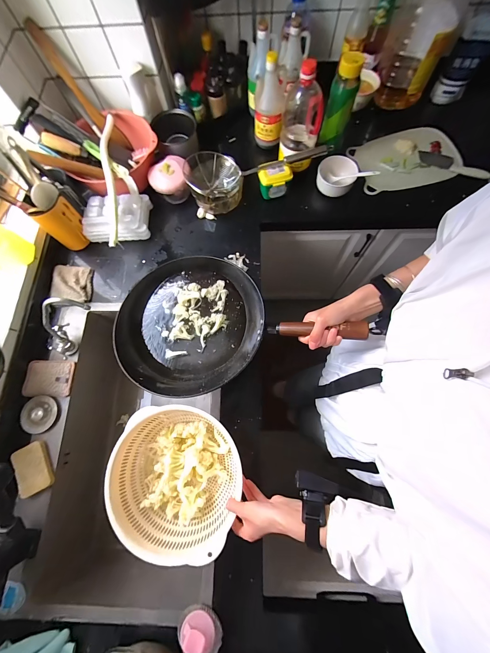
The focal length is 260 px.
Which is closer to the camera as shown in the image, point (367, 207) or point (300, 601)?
point (300, 601)

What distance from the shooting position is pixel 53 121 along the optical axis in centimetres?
69.9

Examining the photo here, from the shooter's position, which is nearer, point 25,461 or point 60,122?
point 25,461

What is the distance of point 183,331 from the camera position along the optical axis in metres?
0.617

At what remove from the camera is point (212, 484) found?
57.5cm

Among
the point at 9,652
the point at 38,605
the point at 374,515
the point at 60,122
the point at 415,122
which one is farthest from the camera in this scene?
the point at 415,122

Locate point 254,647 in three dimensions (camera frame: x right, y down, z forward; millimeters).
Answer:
(20, 644, 517)

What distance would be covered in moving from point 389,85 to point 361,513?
119.1 centimetres

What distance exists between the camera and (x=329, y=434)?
611mm

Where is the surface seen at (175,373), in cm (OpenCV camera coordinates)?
(-15.6, 10.5, 58.1)

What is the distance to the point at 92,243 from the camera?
30.52 inches

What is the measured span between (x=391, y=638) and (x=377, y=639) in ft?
0.095

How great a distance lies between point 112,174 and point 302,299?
1129 millimetres

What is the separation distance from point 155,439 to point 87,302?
0.424 m

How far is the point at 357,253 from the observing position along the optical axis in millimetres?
1025

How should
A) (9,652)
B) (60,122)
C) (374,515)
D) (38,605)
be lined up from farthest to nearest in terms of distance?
(60,122)
(38,605)
(9,652)
(374,515)

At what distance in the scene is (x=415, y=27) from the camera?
2.349 ft

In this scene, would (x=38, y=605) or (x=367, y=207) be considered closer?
(x=38, y=605)

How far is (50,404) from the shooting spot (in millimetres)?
639

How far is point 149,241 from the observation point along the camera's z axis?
77.3cm

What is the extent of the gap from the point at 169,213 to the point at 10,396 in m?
0.641

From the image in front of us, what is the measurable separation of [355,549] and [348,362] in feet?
1.016

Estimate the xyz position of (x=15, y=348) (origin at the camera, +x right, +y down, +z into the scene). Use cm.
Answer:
(-56.6, 5.5, 63.7)
